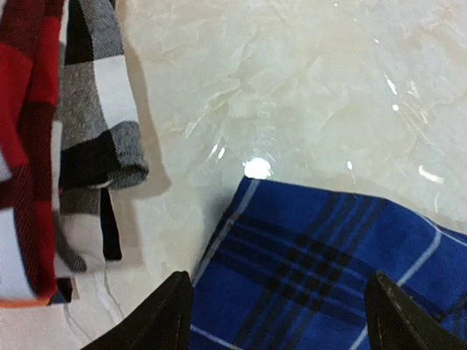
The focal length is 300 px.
lateral offset of the plaid cloth seen at 294,253 from the gripper fingers?
Right: 9 mm

How far ahead of the fingertips, along the approach axis, is the plaid cloth seen at 294,253?
51 mm

